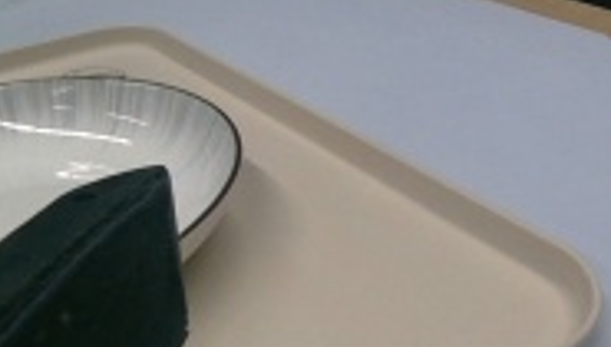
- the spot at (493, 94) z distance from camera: 15.1 inches
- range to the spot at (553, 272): 9.4 inches
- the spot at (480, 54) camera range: 17.0 inches
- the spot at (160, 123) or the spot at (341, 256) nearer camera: The spot at (341, 256)
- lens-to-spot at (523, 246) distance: 9.8 inches
